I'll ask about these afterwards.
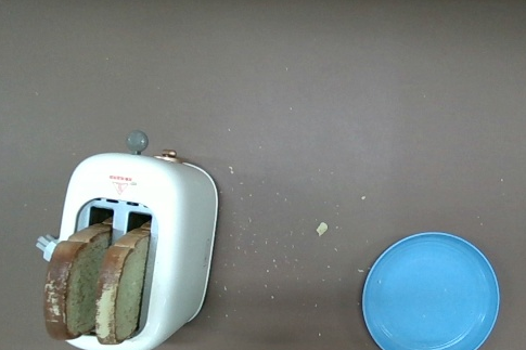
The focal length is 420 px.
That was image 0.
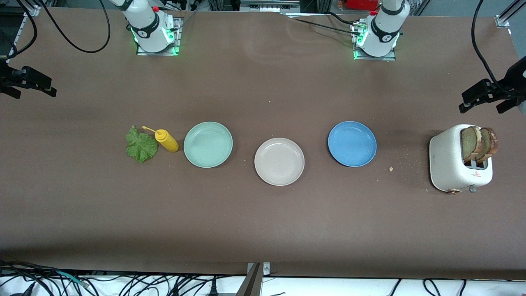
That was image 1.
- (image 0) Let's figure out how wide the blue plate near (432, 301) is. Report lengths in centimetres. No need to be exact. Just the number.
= 20
